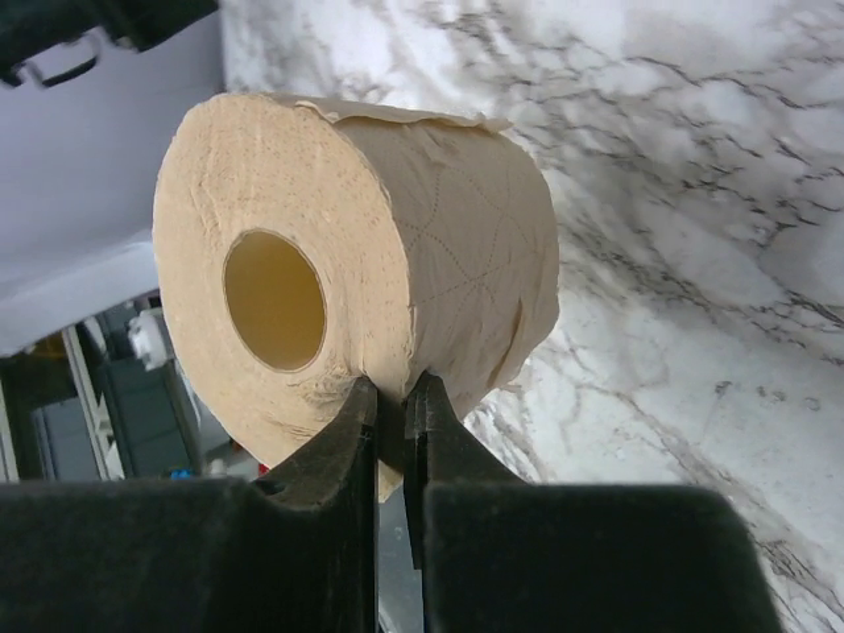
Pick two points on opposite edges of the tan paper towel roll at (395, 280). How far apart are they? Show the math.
Actual size ≈ 13.3 cm
Endpoints: (160, 280), (555, 280)
Size in pixels = 555 − 160 = 395 px
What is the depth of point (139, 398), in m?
2.056
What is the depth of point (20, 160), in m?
0.690
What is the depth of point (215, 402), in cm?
17.1
